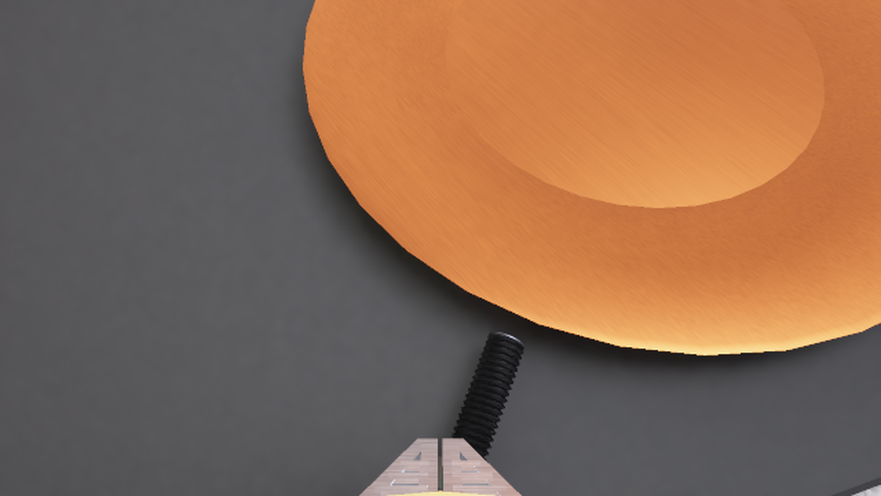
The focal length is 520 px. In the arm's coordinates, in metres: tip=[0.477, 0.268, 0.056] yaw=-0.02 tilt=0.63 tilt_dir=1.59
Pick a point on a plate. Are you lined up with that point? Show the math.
Plate: pixel (620, 159)
Going straight down, the gripper lands at: (443, 471)
Gap right in the image: about 0.067 m
Gap up in the image: about 0.108 m
Image right, in the arm's axes = (cos(yaw), sin(yaw)) = (cos(-0.02), sin(-0.02)) = (1.000, -0.020)
Image up, in the arm's axes = (-sin(yaw), cos(yaw)) = (0.020, 1.000)
Move = gap right * image right + gap up * image up = 0.067 * (1.000, -0.020) + 0.108 * (0.020, 1.000) = (0.069, 0.107) m
New position = tip + move = (0.477, 0.268) + (0.069, 0.107) = (0.546, 0.375) m
Length of the move = sqrt(0.069^2 + 0.107^2) = 0.127 m
Lined up (within 0.02 m)? 0.127 >= 0.02, so no
